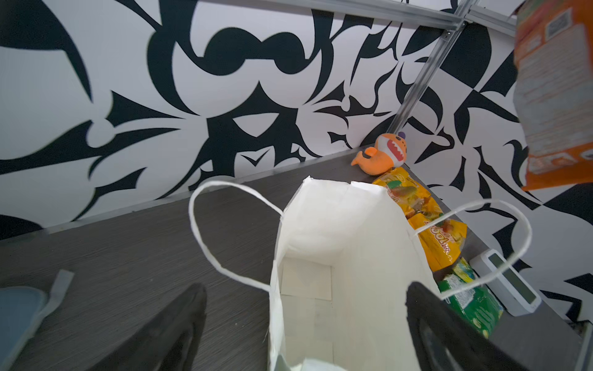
Depth estimate for pixel 111,130, please. (in cm) Answer in a sentence.
The distance from the camera to pixel 111,130 is 36.9 cm.

Do you see a shark toy anywhere?
yes

Is pixel 64,265 less than 67 cm from the camera?
yes

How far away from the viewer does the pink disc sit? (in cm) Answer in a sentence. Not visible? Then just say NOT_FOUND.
NOT_FOUND

